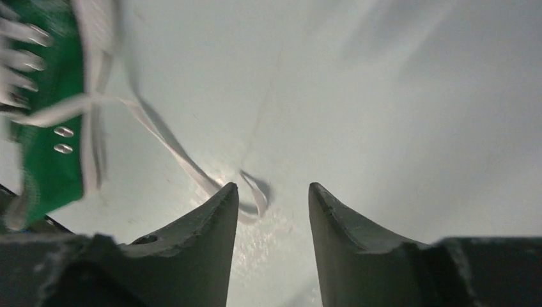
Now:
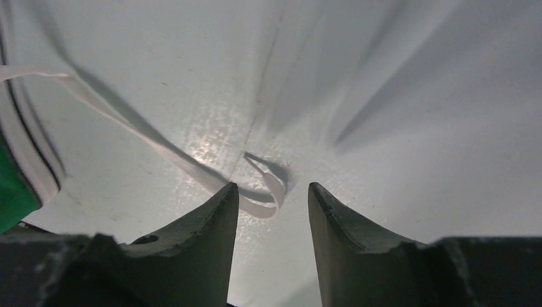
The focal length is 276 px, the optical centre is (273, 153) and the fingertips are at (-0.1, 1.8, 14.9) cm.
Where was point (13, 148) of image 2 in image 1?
[81, 148]
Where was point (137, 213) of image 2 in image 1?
[149, 217]
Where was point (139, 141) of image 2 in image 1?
[168, 153]
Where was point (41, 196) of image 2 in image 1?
[85, 191]
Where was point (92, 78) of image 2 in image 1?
[149, 108]
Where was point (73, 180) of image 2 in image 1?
[109, 183]
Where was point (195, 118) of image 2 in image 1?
[210, 141]
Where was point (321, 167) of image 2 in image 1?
[296, 185]
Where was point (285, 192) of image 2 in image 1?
[266, 206]
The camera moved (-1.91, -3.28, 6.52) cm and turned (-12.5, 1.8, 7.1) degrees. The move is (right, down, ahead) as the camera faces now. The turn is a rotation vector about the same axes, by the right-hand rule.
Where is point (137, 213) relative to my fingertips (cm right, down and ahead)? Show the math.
Match in image 1: (149, 217)
Lens distortion: small
With the camera's turn undone = (149, 217) rotated by (12.5, -1.8, -7.1) degrees = (148, 171)
Parallax in y = 171 - 213 = -42 px
Pixels from centre = 171 - 153 = 18 px
Depth = (focal length * move down - pixels from centre * move ahead) / parallax = (276 * (-3.28) - 18 * 6.52) / (-42) = (-905.28 - 117.36) / (-42) = -1022.64 / (-42) = 24.3 cm
Right of the camera = (x - centre x) * depth / focal length = (137 - 273) * 24.3 / 276 = -12.0 cm
Down from the camera = (y - centre y) * depth / focal length = (213 - 153) * 24.3 / 276 = 5.3 cm
From the fingertips = (right, down, depth) - fingertips = (-12.0, 5.3, 24.3) - (-0.1, 1.8, 14.9) = (-11.9, 3.5, 9.4) cm
Between the fingers? no
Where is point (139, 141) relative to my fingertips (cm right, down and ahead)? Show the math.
Match in image 1: (168, 153)
Lens distortion: small
With the camera's turn undone = (168, 153) rotated by (12.5, -1.8, -7.1) degrees = (153, 106)
Parallax in y = 106 - 141 = -35 px
Pixels from centre = 106 - 153 = -47 px
Depth = (focal length * move down - pixels from centre * move ahead) / parallax = (276 * (-3.28) - (-47) * 6.52) / (-35) = (-905.28 - (-306.44)) / (-35) = -598.84 / (-35) = 17.1 cm
Right of the camera = (x - centre x) * depth / focal length = (139 - 273) * 17.1 / 276 = -8.3 cm
Down from the camera = (y - centre y) * depth / focal length = (141 - 153) * 17.1 / 276 = -0.7 cm
From the fingertips = (right, down, depth) - fingertips = (-8.3, -0.7, 17.1) - (-0.1, 1.8, 14.9) = (-8.2, -2.5, 2.2) cm
Between the fingers? no
